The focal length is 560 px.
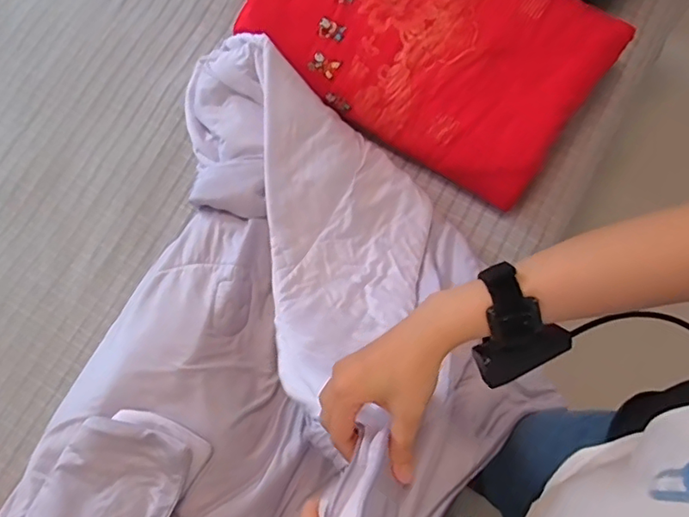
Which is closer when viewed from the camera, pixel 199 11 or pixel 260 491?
pixel 260 491

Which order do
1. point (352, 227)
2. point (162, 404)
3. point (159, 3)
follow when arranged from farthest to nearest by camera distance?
point (159, 3), point (352, 227), point (162, 404)

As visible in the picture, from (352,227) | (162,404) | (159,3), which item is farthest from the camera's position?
(159,3)

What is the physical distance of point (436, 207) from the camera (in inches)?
36.30

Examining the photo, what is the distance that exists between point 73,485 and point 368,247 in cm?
52.0

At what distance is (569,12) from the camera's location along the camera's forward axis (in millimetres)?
885

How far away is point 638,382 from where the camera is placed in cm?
100.0

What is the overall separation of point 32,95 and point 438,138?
0.725 meters

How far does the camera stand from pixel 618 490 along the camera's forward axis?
320 mm

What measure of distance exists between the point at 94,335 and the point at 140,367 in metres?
0.153

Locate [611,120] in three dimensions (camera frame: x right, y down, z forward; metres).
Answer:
(0.482, -0.252, 1.019)

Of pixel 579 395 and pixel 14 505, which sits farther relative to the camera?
pixel 579 395

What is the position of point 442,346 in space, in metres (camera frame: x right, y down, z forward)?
(0.068, 0.061, 0.389)

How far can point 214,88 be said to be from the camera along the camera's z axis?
89.0cm

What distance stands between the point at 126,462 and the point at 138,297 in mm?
245

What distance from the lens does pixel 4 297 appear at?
2.913ft

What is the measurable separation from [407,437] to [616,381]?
2.476 ft

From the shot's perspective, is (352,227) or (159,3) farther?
(159,3)

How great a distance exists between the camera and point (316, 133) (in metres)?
0.858

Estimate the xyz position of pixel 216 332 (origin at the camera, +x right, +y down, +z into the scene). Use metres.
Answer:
(-0.190, 0.109, 0.819)

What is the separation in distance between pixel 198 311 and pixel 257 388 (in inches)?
5.74

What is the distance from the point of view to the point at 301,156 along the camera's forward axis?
0.839 m

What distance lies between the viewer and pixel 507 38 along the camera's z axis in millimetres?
883
